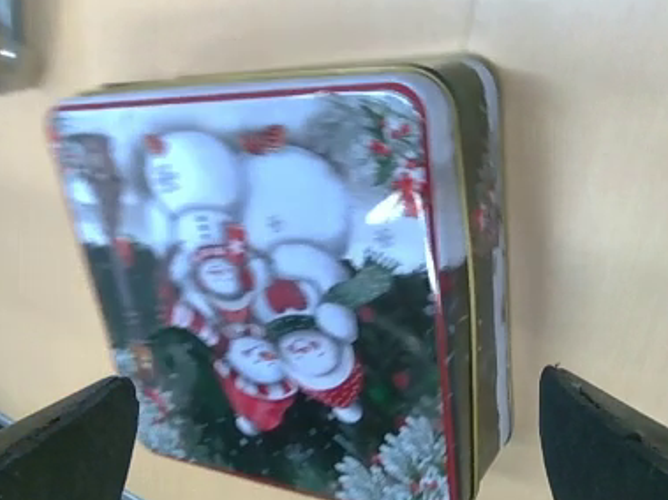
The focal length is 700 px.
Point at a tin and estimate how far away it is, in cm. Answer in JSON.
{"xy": [291, 231], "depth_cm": 23.7}
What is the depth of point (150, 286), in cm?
28.2
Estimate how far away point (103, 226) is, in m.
0.283
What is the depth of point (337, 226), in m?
0.227
